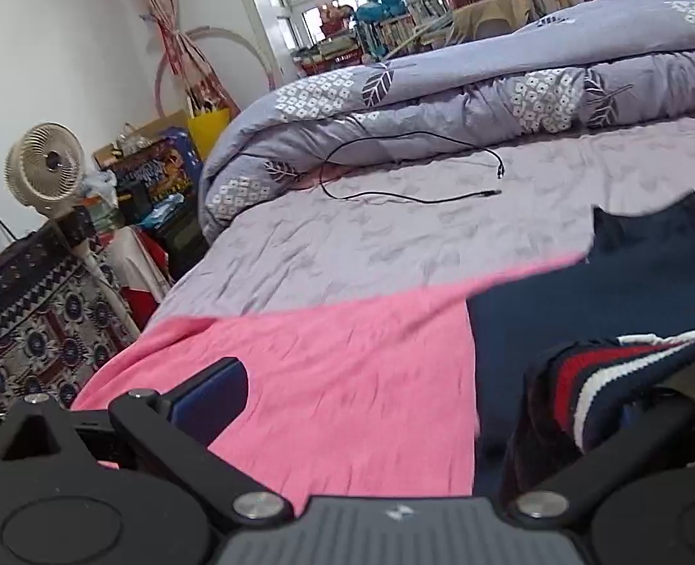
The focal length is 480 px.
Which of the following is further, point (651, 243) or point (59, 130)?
point (59, 130)

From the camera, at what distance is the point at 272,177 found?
1.080 meters

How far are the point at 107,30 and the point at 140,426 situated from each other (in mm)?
2708

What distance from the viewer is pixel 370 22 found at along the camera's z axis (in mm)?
2661

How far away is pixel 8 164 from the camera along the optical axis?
1187 millimetres

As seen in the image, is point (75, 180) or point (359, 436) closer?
point (359, 436)

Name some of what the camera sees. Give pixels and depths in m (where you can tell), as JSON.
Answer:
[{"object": "navy sweater", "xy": [647, 295], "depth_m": 0.359}, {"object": "pink blanket", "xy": [350, 347], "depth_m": 0.514}, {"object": "black cable", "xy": [418, 200]}, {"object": "rolled lilac quilt", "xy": [563, 88], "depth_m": 0.801}, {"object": "fan", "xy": [45, 166], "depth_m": 1.244}]

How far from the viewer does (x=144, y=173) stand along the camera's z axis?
6.212 feet

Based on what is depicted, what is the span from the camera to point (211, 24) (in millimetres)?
2226

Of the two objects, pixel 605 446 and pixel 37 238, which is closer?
pixel 605 446

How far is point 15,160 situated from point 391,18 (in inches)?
90.48

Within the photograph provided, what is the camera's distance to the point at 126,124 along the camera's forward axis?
87.50 inches

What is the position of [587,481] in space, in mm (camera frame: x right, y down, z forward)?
(35, 31, 62)

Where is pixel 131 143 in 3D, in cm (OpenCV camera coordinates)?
(-99.4, -60.7, 198.3)

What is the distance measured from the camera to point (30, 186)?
120.7 cm

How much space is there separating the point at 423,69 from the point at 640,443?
3.205 feet

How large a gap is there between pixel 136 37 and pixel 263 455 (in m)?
2.607

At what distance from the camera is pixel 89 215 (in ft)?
5.074
